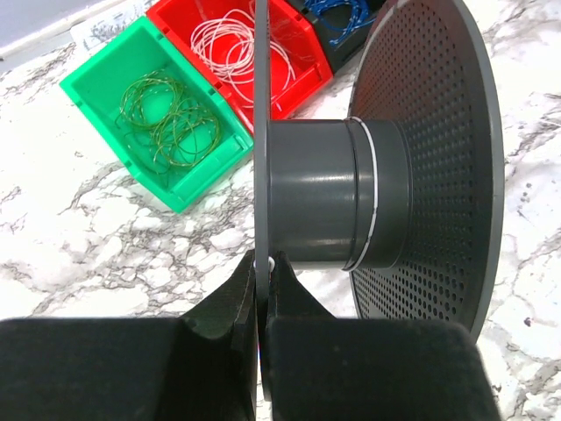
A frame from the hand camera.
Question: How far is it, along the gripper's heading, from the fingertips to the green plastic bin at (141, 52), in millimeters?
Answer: 318 mm

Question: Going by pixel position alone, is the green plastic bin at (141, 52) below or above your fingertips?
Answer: above

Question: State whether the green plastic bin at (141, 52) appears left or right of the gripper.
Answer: left

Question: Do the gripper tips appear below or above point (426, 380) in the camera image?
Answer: above

